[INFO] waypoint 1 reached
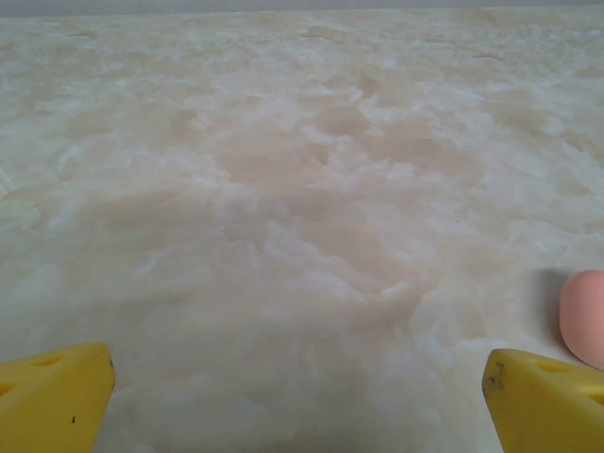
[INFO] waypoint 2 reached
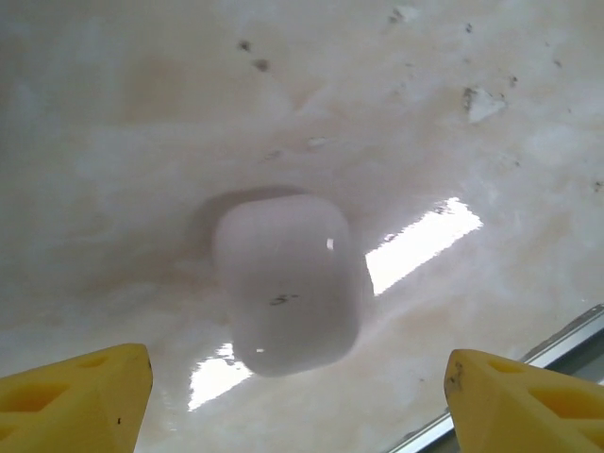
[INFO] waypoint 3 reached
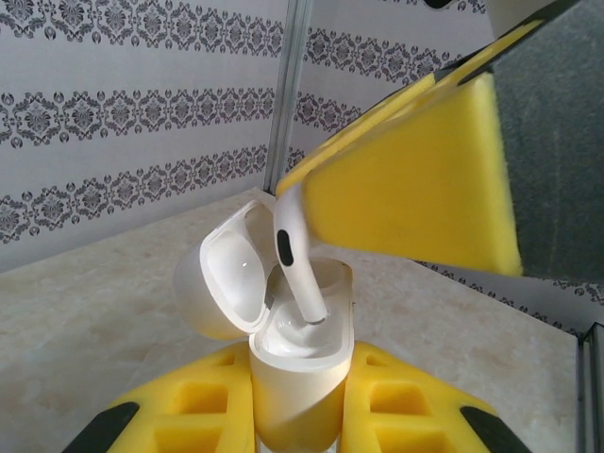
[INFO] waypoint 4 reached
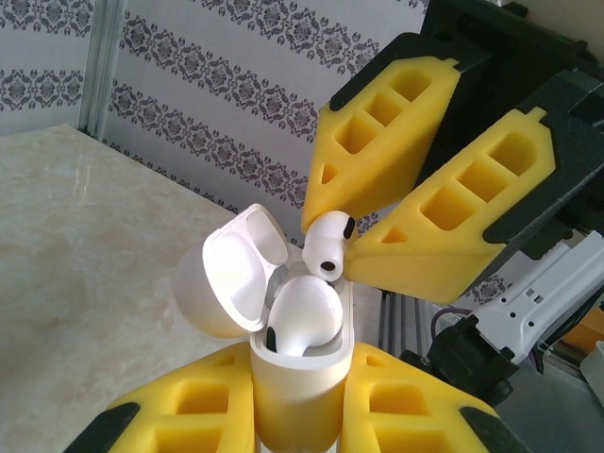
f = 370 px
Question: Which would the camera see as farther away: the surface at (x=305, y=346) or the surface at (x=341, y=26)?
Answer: The surface at (x=341, y=26).

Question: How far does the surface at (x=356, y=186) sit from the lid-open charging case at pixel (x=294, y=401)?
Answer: 6.5cm.

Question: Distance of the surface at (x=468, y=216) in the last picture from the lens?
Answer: 9.5cm.

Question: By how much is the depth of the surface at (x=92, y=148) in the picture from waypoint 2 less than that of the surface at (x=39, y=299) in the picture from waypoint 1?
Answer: 4.4cm.

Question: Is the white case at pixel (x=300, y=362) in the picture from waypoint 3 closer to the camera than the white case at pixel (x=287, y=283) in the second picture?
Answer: Yes.

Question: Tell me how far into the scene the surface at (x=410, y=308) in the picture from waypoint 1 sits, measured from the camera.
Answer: 17.0cm.

